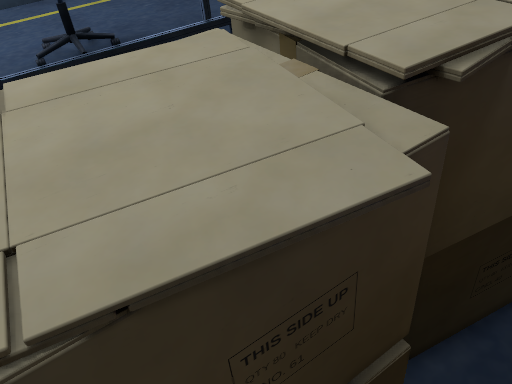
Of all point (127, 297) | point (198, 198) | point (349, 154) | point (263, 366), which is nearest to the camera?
point (127, 297)

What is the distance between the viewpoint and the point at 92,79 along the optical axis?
55.1cm

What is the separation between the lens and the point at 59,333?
0.27 m

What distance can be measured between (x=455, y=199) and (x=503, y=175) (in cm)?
9.6

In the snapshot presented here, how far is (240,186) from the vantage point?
0.36 metres

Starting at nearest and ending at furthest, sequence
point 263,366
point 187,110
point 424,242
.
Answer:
point 263,366 → point 187,110 → point 424,242

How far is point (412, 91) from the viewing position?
51.2 cm

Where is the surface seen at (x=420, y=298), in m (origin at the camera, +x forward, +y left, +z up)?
(0.818, -0.297, -0.192)

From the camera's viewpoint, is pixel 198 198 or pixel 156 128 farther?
pixel 156 128

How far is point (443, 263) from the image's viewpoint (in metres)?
0.79

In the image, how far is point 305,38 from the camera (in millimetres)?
586

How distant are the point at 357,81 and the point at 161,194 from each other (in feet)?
0.94

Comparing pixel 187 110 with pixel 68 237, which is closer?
pixel 68 237

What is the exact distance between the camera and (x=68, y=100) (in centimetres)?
51.0

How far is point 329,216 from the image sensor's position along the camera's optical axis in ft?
1.06

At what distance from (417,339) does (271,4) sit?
690mm

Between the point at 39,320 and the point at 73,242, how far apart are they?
0.216 feet

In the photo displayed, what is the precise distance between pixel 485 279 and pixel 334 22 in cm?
61.5

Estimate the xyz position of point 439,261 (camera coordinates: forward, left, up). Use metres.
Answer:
(0.775, -0.314, -0.119)

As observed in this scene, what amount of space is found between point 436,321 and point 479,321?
172 mm

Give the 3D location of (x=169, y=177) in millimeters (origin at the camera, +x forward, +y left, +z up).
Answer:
(375, 72, 12)

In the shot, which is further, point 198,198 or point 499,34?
point 499,34

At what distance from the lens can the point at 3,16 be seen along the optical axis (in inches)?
131.56
